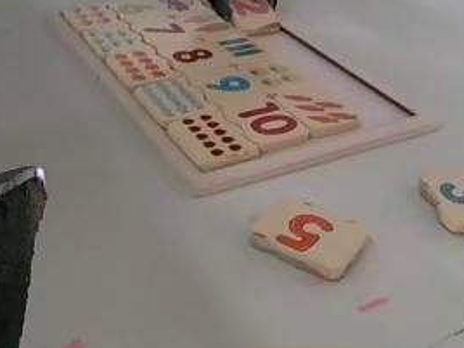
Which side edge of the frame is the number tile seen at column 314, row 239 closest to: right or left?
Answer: right
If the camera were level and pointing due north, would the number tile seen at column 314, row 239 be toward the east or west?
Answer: east
